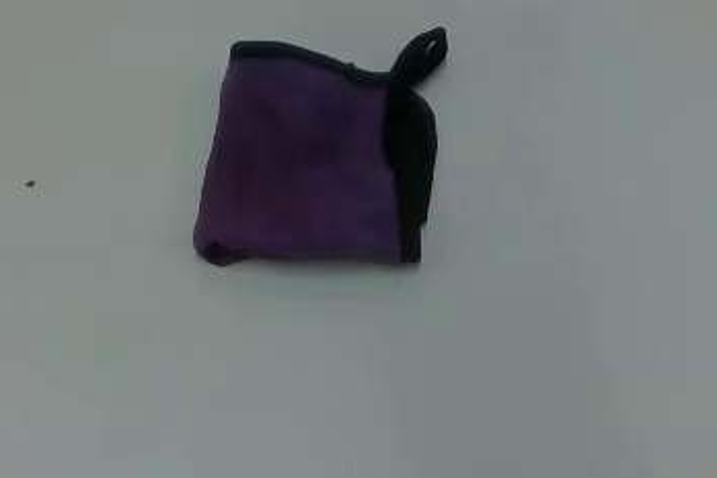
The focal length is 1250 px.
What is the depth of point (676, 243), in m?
0.57
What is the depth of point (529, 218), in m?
0.58
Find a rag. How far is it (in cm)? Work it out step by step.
Pixel: (309, 163)
Edges: (212, 146), (436, 146)
Size in pixels = 436 - 212 = 224 px
Actual size ≈ 10.5 cm
Depth = focal length × actual size / size in pixels = 1250 × 10.5 / 224 = 58.6 cm
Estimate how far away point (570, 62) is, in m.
0.63
